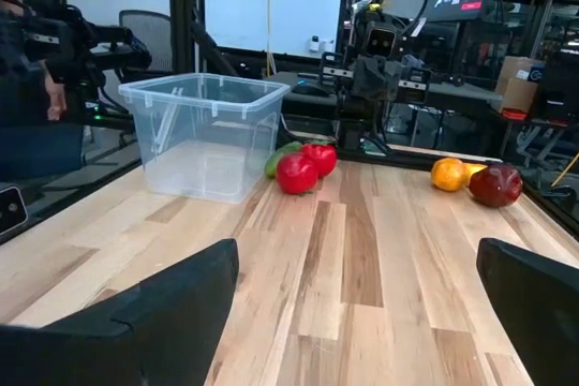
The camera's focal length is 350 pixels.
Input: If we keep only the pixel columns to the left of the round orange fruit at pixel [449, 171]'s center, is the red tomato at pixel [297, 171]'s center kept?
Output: Yes
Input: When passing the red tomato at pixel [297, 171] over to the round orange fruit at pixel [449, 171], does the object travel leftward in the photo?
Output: No
